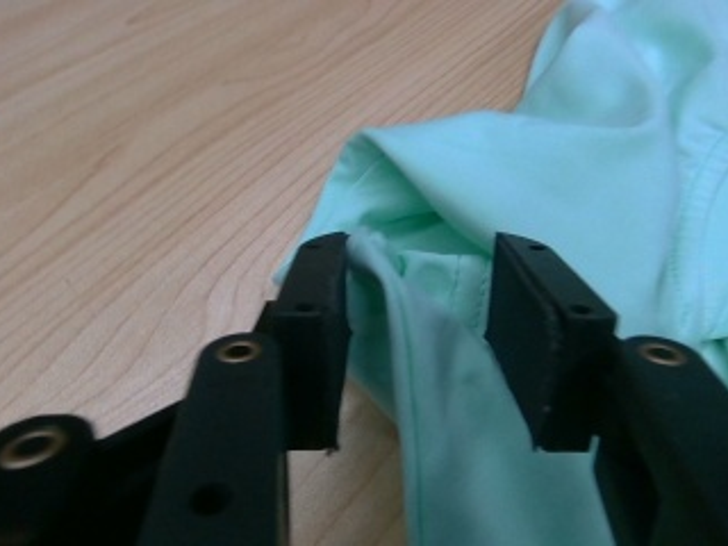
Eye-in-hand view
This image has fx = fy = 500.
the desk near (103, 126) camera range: 178 mm.
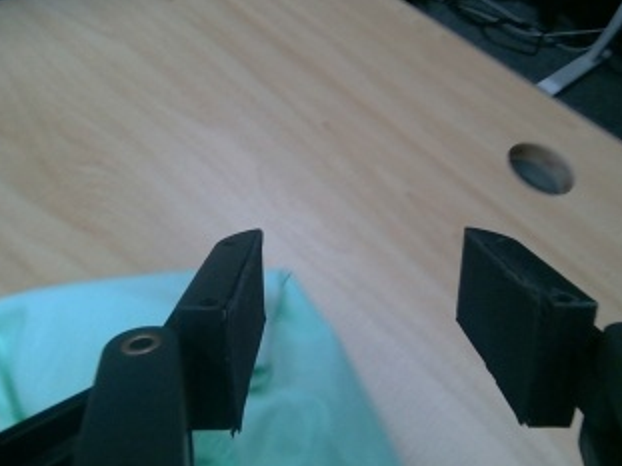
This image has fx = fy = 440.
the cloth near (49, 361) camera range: 190 mm.
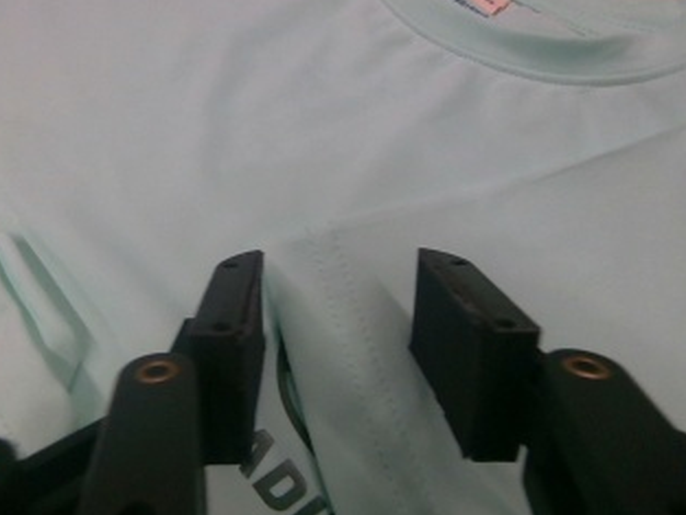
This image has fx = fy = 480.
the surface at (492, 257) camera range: 126 mm.
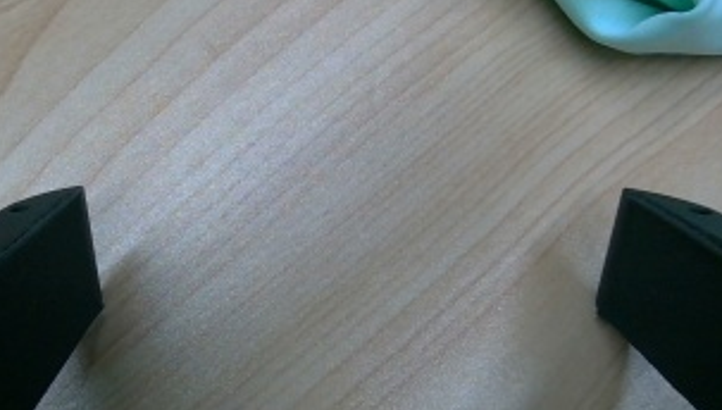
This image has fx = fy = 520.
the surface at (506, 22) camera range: 128 mm.
